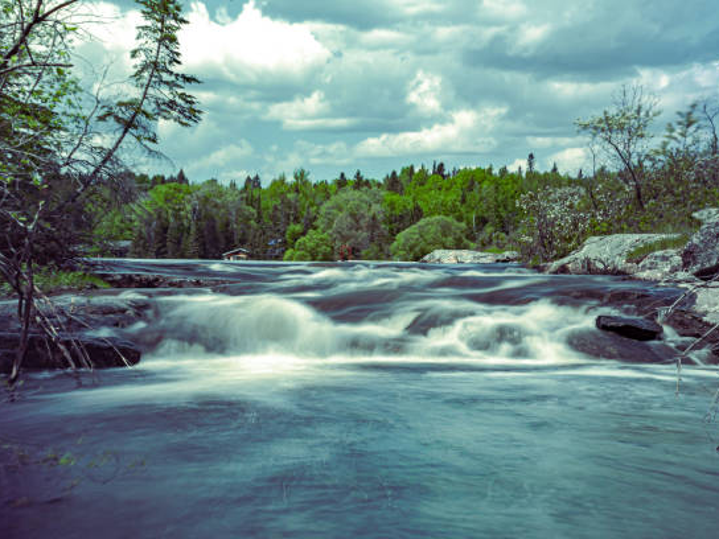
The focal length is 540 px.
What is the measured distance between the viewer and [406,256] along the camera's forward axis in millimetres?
67898

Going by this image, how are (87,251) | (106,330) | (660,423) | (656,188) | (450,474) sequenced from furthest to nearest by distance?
1. (656,188)
2. (106,330)
3. (87,251)
4. (660,423)
5. (450,474)

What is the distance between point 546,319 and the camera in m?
11.2

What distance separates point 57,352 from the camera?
7.97 metres

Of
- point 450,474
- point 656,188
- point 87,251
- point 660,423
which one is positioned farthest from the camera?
point 656,188

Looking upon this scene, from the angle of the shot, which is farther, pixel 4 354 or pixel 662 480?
pixel 4 354

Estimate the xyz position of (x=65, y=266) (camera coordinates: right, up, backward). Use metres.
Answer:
(-4.49, 0.05, -8.40)

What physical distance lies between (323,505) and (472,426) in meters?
2.53

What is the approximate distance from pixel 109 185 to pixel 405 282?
403 inches

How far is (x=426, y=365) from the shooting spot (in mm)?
9292

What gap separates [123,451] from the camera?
15.4 ft

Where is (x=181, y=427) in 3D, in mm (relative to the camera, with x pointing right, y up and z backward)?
(-1763, -1568, -5434)

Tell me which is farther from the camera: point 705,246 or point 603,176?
point 603,176

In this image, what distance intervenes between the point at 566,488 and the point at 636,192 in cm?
2190

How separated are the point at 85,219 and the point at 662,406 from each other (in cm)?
879

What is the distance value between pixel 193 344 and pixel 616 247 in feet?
44.7

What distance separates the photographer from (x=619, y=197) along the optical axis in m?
23.4

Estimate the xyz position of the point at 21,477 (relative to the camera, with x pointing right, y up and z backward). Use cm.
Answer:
(-241, -149, -393)

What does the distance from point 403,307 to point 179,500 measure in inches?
356

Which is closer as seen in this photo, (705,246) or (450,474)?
(450,474)

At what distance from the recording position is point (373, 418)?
5.92 meters

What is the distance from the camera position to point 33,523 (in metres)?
3.24

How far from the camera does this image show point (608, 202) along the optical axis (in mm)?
23463
